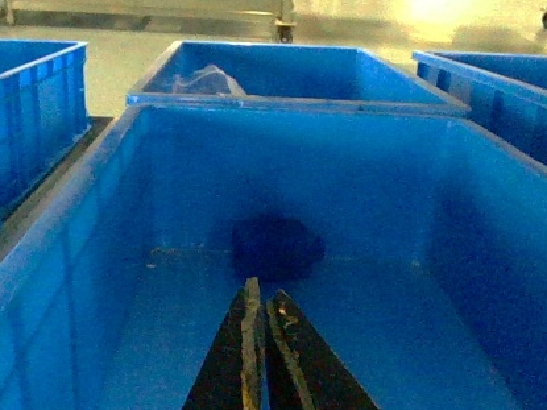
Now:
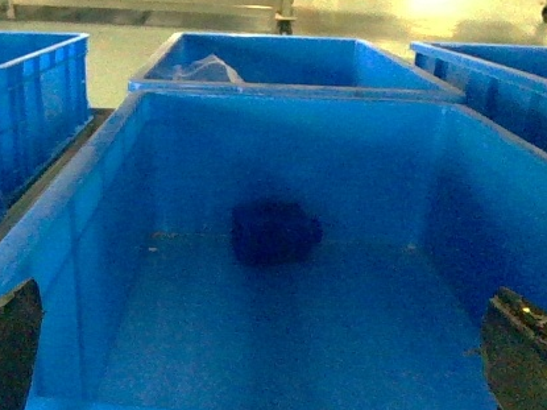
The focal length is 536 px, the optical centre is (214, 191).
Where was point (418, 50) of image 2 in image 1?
[420, 60]
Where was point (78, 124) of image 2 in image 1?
[76, 133]
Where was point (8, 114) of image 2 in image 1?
[4, 125]
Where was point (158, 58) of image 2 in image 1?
[157, 69]
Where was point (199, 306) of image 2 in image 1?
[198, 327]
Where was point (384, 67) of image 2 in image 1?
[386, 79]
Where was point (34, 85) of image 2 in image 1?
[31, 95]
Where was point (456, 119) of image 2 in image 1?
[462, 135]
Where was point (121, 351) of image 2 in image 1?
[118, 375]
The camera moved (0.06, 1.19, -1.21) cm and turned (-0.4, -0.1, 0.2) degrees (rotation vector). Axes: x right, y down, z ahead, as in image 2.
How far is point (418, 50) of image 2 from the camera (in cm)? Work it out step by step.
Same point in image 1: (420, 60)
Lens distortion: small
Without the rotation = (420, 60) rotated by (0.4, 0.1, -0.2) degrees = (421, 55)
Shift in y = 55 - 50 = 5 px, too small to triangulate
Depth ~ 91.9 cm
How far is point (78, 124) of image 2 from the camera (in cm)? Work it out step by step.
Same point in image 1: (76, 133)
Lens distortion: small
Without the rotation = (76, 133) rotated by (0.4, 0.1, -0.2) degrees = (77, 130)
Shift in y = 130 - 124 = 6 px, too small to triangulate
Depth ~ 94.3 cm
